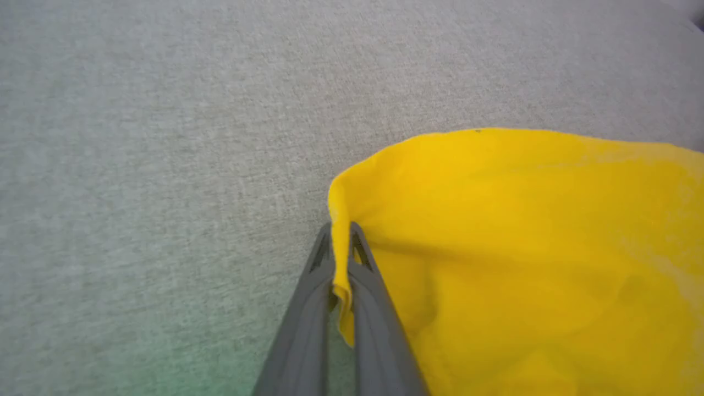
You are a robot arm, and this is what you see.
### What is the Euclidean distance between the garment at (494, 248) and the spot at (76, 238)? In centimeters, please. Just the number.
15.4

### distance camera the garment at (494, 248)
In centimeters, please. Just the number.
11.0

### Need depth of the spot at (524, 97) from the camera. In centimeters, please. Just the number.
15.7

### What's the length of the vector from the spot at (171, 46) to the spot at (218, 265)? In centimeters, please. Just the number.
11.2

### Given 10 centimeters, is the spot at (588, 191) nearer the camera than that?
Nope

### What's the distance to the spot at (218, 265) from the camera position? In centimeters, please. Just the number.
9.2

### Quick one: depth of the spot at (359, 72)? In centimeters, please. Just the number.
13.9

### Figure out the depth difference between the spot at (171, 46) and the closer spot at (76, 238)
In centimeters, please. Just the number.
3.8

